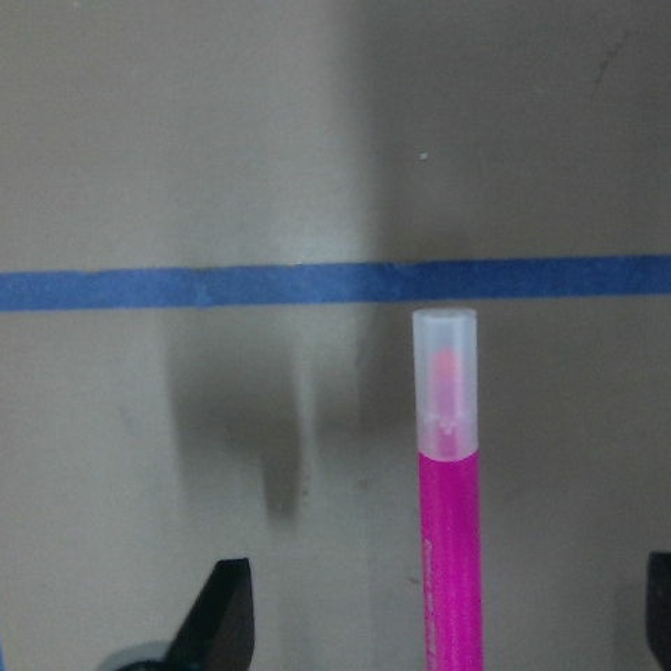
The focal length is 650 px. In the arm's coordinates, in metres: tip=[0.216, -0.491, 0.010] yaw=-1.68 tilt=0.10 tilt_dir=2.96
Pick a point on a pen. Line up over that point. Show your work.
Pen: pixel (446, 530)
Spot straight below the gripper: (443, 553)
Error right in the image ~ 0.000 m
Error up in the image ~ 0.007 m
Image right, in the arm's axes = (cos(yaw), sin(yaw)) = (cos(-1.68), sin(-1.68)) = (-0.109, -0.994)
Image up, in the arm's axes = (-sin(yaw), cos(yaw)) = (0.994, -0.109)
Move = error right * image right + error up * image up = 0.000 * (-0.109, -0.994) + 0.007 * (0.994, -0.109) = (0.007, -0.001) m
New position = tip + move = (0.216, -0.491) + (0.007, -0.001) = (0.223, -0.492) m
Distance to move = sqrt(0.007**2 + (-0.001)**2) = 0.007 m
Already lined up (within 0.02 m)? 0.007 < 0.02, so yes
